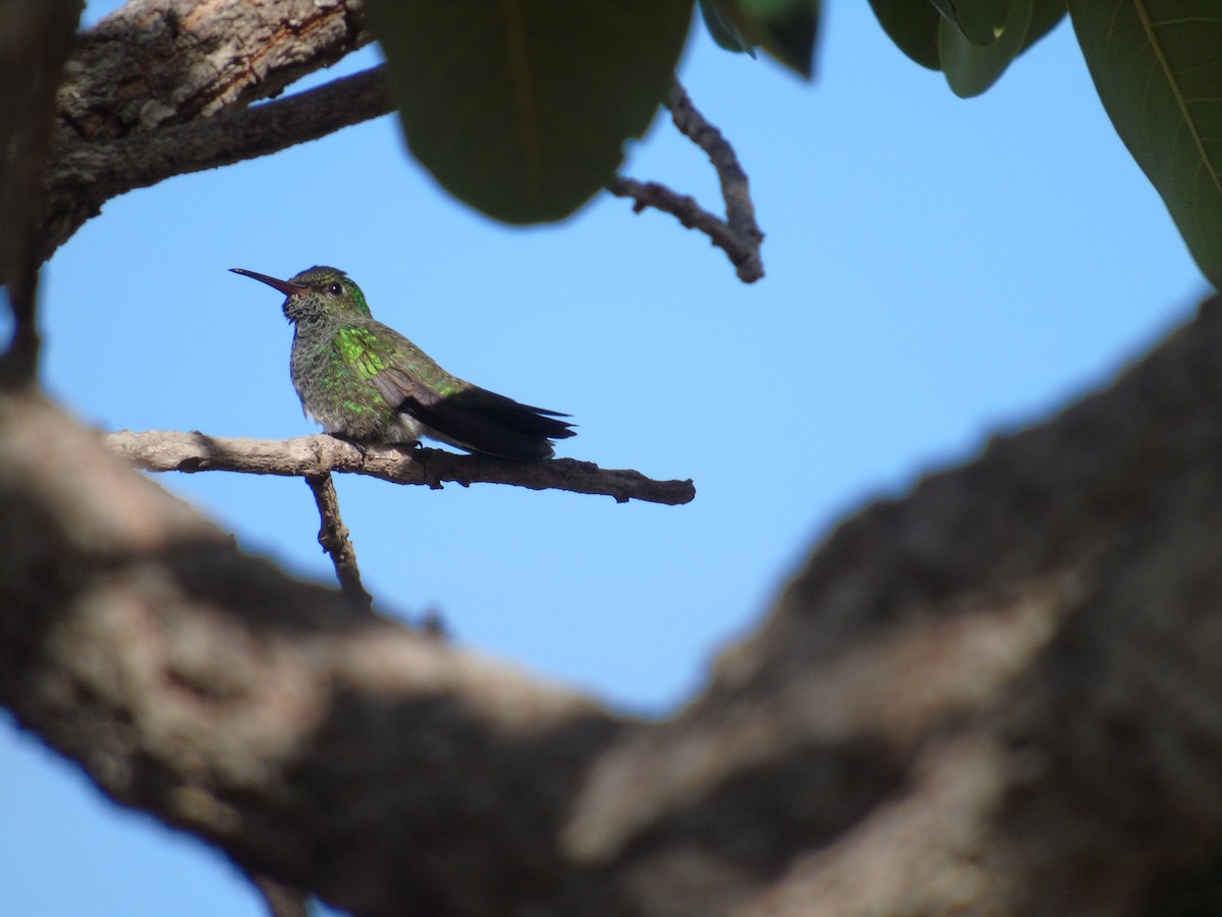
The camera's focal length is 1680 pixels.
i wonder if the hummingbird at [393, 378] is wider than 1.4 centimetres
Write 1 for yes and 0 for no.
1
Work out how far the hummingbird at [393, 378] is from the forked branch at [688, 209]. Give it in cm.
Approx. 13.9 centimetres
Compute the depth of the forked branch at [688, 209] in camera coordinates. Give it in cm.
Approx. 32.4 centimetres
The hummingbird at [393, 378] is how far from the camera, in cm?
Approx. 44.0 centimetres
